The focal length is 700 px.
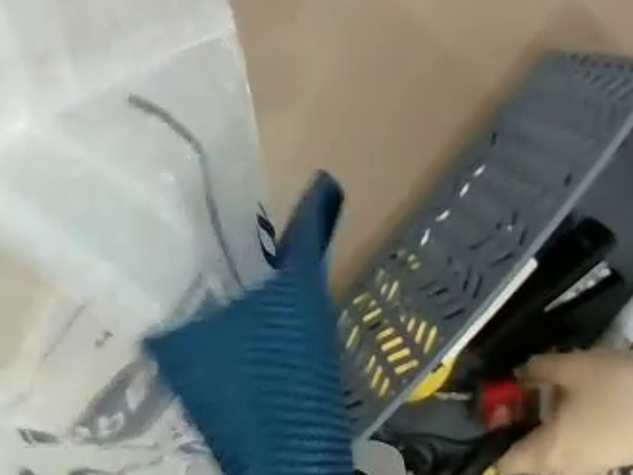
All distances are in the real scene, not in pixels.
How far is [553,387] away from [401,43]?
0.23m

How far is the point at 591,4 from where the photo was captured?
423mm

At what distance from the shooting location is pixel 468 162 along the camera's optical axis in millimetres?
421

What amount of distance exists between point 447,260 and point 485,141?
0.09 m

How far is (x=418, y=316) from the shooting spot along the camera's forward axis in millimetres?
369

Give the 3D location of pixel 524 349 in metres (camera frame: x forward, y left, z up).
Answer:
(0.464, -0.143, -0.075)

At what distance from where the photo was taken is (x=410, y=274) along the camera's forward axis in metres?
0.40

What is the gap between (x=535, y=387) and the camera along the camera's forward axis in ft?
1.44

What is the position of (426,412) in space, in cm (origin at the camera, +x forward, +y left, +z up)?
(46.9, -7.7, -11.9)

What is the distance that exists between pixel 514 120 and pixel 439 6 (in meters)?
0.08

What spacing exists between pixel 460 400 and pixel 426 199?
0.462 ft

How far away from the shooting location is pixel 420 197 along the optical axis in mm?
438

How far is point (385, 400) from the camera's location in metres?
0.35

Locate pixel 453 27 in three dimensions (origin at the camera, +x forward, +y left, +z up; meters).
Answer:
(0.406, -0.084, 0.125)

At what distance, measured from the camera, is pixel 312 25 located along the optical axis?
385 mm

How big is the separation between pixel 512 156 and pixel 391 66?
0.288 ft

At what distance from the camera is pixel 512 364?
46.3cm

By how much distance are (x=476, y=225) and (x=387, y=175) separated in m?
0.07
